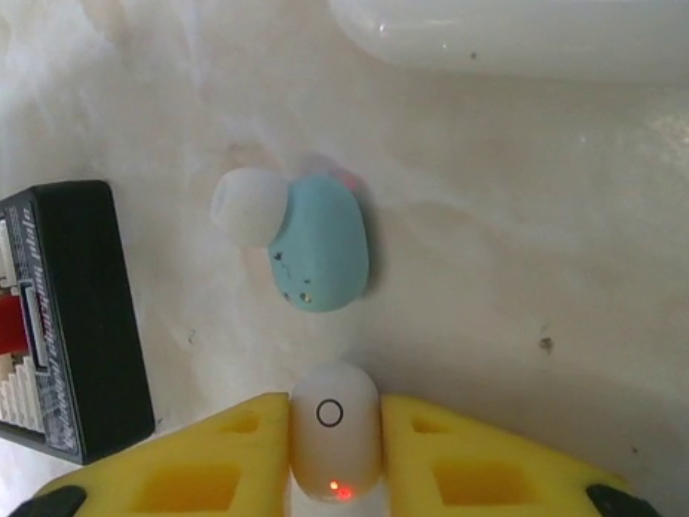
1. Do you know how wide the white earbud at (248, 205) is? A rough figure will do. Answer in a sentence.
The real width of the white earbud at (248, 205) is roughly 1 cm.
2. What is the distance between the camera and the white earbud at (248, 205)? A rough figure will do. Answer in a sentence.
From where the picture was taken, the white earbud at (248, 205) is about 8 cm away.
